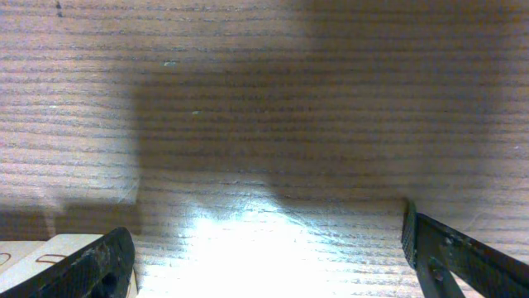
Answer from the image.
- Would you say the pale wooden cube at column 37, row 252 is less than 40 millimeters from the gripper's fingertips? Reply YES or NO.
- NO
